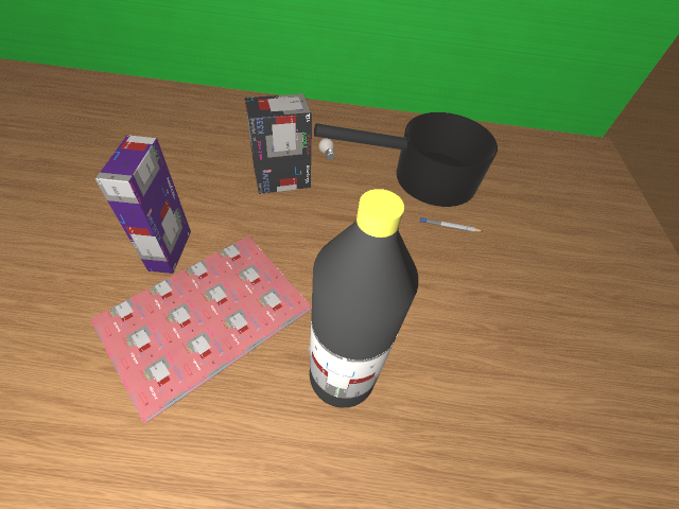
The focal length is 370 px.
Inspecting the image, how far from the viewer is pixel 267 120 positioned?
572 millimetres

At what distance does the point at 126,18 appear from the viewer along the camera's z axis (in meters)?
0.841

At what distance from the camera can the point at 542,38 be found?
78.2 cm

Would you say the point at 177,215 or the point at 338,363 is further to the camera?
the point at 177,215

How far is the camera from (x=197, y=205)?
655 millimetres

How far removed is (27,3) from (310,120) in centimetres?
79.3

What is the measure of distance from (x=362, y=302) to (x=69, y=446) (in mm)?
393

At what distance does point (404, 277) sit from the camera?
27.8 cm

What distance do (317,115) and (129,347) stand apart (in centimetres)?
62.6

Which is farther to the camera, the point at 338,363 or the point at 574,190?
the point at 574,190

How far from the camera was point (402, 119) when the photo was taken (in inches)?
34.48

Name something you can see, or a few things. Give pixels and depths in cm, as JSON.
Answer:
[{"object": "box", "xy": [280, 141], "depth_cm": 60.7}, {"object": "book", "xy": [196, 325], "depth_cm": 50.4}, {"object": "bottle", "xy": [360, 301], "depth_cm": 27.3}]

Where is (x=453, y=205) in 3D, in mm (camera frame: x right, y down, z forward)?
(217, -94, 701)

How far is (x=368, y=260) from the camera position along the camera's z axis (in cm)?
25.9

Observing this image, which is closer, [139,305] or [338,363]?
[338,363]

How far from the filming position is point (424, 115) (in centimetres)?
72.0

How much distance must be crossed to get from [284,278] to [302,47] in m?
0.588

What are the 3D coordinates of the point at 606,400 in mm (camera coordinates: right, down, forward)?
(357, 195, 494)
